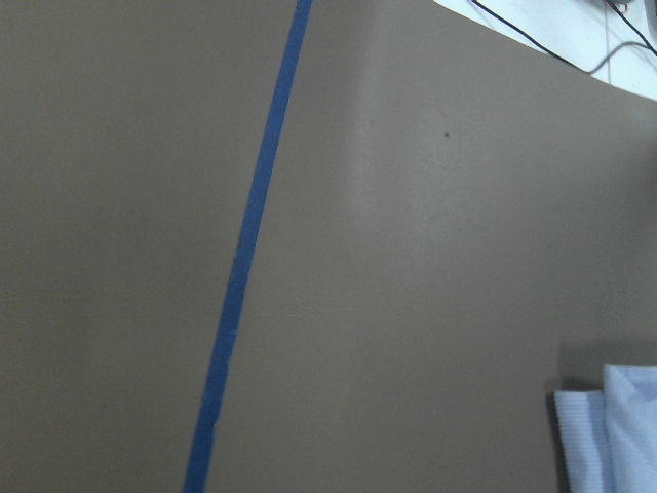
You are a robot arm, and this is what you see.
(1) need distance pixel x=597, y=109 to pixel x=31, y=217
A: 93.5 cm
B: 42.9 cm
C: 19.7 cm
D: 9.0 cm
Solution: B
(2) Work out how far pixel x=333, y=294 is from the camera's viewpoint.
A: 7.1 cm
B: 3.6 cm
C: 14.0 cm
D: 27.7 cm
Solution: D
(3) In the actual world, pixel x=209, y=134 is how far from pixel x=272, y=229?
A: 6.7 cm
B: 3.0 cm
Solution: A
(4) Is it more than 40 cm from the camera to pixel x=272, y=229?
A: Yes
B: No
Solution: B
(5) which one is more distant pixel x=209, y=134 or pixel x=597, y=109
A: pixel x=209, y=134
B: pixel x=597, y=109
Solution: B
